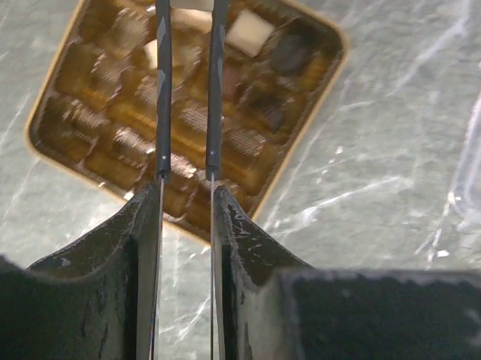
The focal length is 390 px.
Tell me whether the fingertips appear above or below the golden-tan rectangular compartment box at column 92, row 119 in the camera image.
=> In the camera image, the fingertips are below the golden-tan rectangular compartment box at column 92, row 119.
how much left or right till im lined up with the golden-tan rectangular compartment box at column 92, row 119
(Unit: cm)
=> The left/right gap between the gripper fingers and the golden-tan rectangular compartment box at column 92, row 119 measures 8 cm to the left.
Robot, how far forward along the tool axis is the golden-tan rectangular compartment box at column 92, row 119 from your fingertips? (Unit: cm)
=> The along-axis distance from the fingertips to the golden-tan rectangular compartment box at column 92, row 119 works out to 12 cm.
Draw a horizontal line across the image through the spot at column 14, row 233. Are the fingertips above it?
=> Yes.
